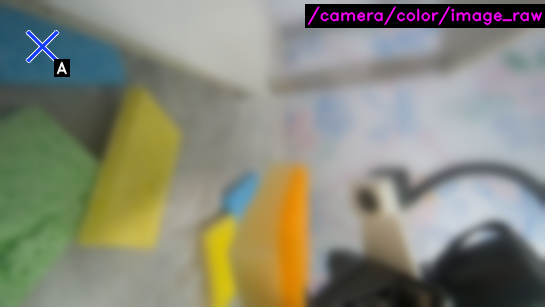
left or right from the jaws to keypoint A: left
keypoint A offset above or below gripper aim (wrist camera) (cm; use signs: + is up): +8.7
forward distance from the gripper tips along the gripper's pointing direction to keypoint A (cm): 10.3
